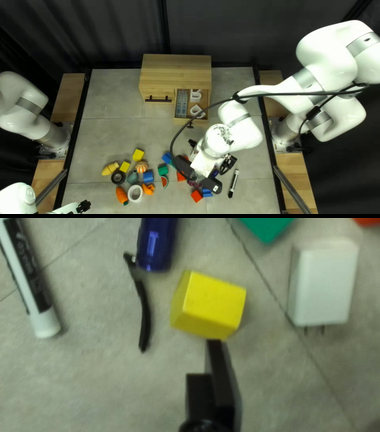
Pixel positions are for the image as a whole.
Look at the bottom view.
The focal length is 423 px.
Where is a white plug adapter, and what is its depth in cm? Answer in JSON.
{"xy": [324, 282], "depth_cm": 28.3}
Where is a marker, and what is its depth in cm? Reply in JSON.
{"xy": [20, 267], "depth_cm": 26.9}
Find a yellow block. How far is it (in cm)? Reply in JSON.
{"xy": [207, 305], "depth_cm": 27.2}
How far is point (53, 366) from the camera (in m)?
0.328
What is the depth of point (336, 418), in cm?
37.5
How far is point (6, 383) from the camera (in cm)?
33.3
